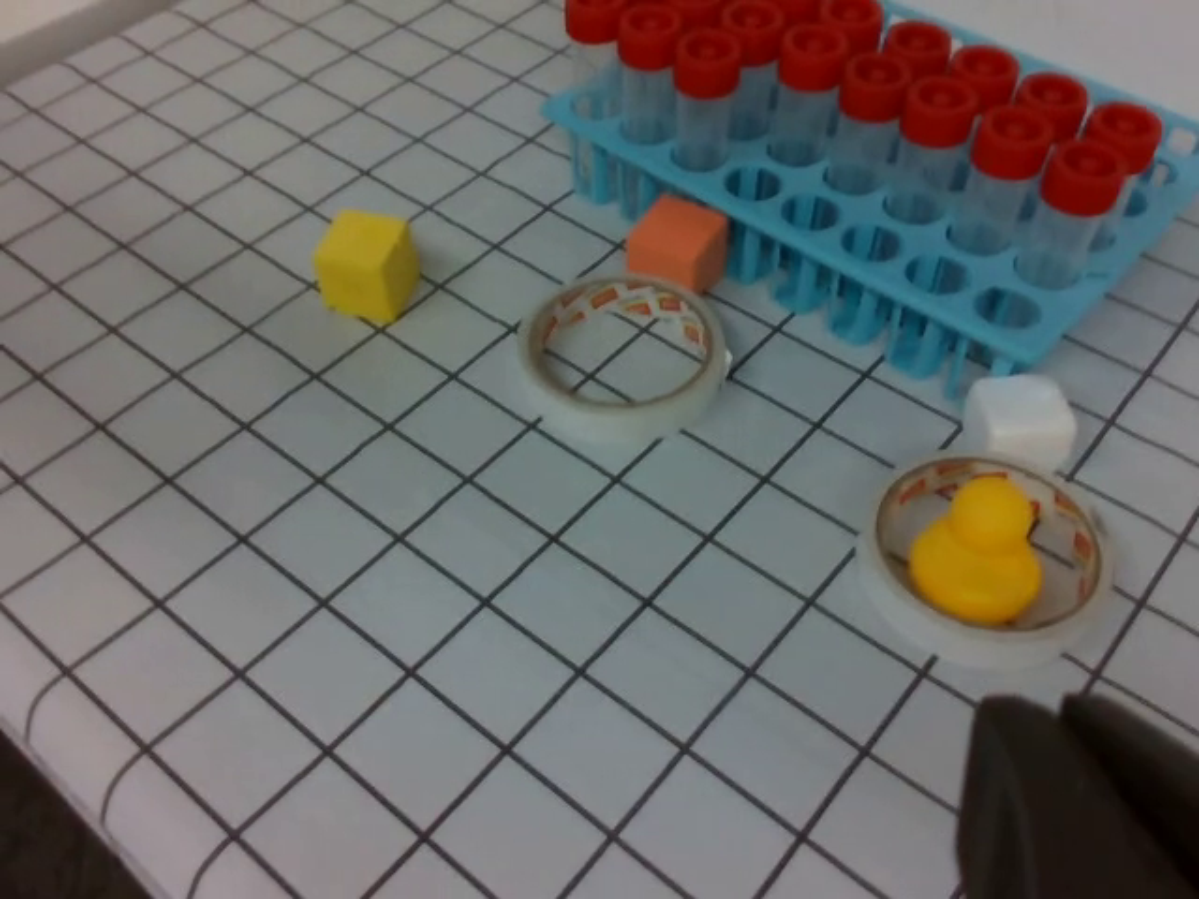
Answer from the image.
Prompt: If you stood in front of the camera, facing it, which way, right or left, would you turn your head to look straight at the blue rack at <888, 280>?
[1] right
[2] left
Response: 2

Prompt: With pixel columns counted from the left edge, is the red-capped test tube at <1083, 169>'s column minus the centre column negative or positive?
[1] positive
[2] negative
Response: 1

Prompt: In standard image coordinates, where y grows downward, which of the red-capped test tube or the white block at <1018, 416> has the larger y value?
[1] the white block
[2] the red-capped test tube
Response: 1

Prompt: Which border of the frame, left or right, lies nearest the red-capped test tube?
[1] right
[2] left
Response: 1

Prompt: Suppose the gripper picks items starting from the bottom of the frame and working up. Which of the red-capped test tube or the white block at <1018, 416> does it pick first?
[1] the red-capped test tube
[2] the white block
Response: 2

